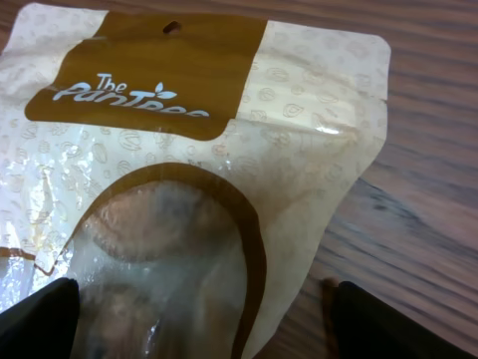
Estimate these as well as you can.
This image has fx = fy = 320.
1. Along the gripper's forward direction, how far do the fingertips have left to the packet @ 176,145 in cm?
2 centimetres
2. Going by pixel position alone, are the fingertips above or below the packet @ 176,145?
below
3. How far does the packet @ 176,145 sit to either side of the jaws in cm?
left 1 centimetre
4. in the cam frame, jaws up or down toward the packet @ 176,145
up
